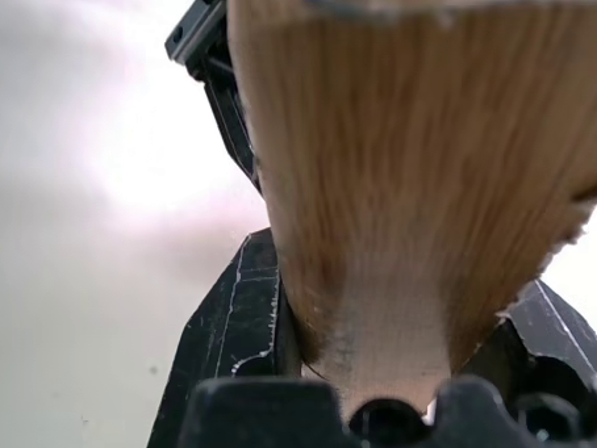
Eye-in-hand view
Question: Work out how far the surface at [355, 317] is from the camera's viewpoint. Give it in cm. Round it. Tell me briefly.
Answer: Roughly 7 cm from the viewpoint.

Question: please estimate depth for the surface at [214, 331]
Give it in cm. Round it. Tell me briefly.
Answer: It's 7 cm away.

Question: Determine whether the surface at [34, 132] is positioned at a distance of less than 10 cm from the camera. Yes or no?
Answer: No

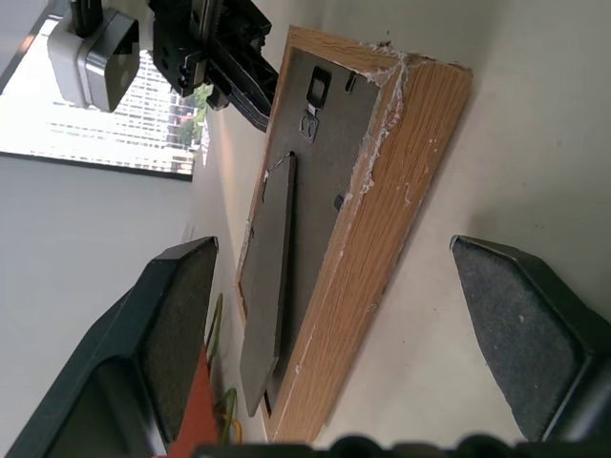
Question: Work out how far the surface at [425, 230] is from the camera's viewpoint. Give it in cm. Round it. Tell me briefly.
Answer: Roughly 12 cm from the viewpoint.

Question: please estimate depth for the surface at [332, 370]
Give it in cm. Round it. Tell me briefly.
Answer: It's 15 cm away.

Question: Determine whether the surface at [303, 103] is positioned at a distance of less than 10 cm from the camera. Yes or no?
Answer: No

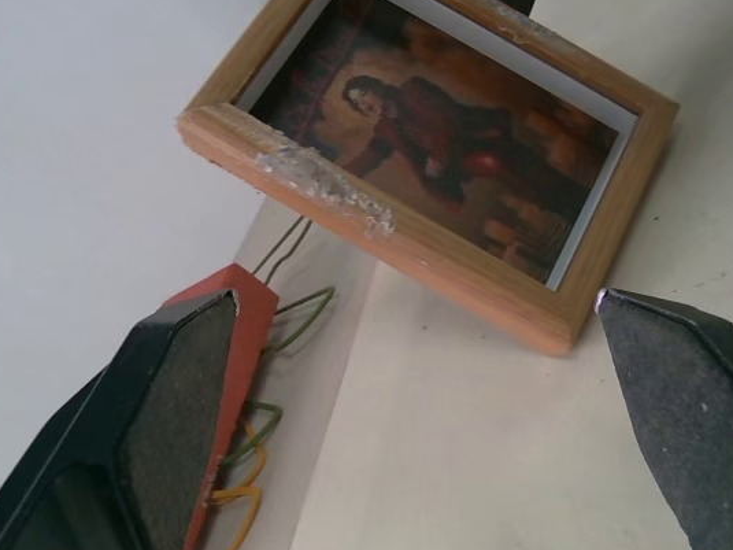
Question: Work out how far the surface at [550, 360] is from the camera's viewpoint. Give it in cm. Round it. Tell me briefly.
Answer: Roughly 21 cm from the viewpoint.

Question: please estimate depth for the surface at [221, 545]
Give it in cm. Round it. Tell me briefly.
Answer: It's 32 cm away.

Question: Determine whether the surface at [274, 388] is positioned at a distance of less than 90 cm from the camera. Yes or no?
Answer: Yes

